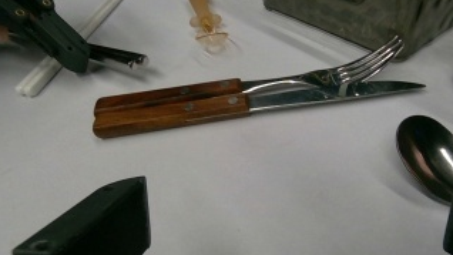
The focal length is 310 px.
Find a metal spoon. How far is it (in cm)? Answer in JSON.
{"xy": [439, 164], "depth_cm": 13.7}
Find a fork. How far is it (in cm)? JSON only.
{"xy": [356, 71], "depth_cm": 19.9}
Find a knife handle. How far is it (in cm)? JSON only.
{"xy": [167, 116], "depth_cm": 19.0}
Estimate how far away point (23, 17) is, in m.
0.217
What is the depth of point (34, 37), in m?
0.225
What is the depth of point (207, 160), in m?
0.174
